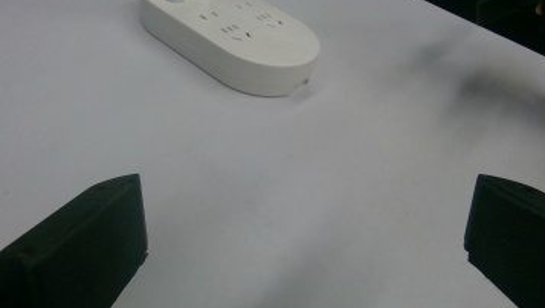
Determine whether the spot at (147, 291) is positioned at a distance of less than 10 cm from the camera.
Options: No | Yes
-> No
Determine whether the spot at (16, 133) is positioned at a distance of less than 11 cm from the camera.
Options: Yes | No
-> No
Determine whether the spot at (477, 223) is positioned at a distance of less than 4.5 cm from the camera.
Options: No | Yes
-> No
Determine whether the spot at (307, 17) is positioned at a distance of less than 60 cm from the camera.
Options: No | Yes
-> Yes
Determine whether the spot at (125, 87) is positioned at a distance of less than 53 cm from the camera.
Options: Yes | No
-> Yes
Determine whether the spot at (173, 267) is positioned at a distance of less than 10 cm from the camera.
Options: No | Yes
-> No
